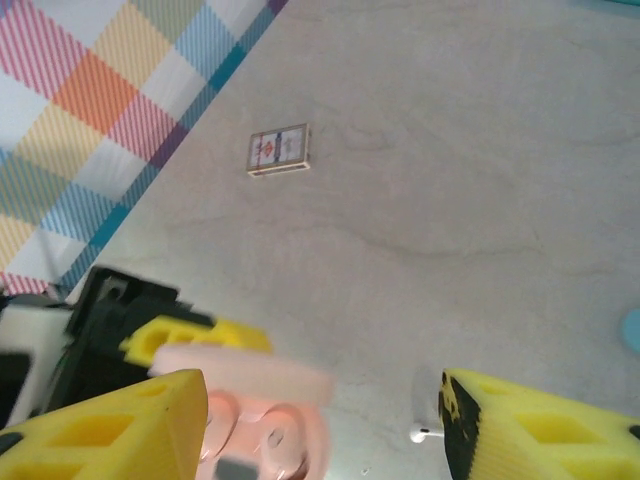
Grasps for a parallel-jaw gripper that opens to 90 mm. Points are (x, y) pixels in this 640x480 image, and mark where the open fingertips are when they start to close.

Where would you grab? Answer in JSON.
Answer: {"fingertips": [[415, 415], [429, 451]]}

